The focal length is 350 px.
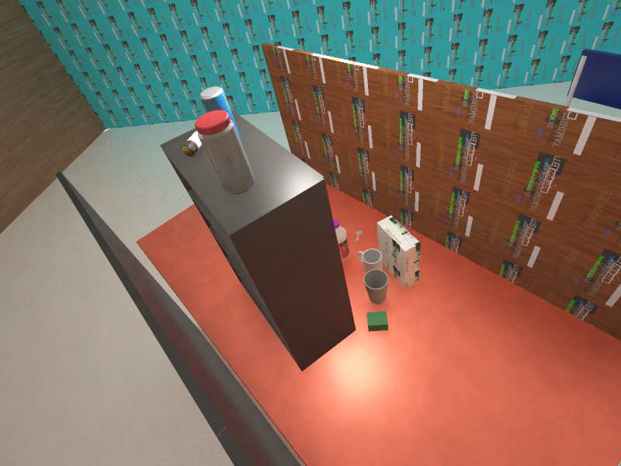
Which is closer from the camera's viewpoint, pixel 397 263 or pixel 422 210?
pixel 397 263

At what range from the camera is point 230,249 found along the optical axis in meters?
0.828

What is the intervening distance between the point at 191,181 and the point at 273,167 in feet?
0.624

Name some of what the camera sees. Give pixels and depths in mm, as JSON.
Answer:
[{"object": "battery", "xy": [192, 145], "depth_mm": 837}, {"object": "mug", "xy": [371, 258], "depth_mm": 1276}, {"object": "cup", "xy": [376, 282], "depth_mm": 1193}, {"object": "block", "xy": [377, 321], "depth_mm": 1105}]

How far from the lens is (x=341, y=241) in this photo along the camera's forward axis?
1.265 meters

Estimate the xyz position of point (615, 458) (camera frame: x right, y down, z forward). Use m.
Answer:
(0.701, 0.518, 0.801)

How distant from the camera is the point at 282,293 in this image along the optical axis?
81.4 cm

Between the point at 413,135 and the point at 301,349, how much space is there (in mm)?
844

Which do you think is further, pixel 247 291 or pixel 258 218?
pixel 247 291

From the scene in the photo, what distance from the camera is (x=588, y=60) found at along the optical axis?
1.989 metres

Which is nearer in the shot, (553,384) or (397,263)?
(553,384)

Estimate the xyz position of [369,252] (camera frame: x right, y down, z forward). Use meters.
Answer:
(0.210, 0.071, 1.252)

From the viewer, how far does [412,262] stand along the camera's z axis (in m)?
1.125

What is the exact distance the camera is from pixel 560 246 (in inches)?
43.05

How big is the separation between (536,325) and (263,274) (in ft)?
2.782

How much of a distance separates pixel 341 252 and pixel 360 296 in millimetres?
179

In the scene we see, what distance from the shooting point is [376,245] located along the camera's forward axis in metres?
1.366

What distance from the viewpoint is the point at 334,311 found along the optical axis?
996 millimetres
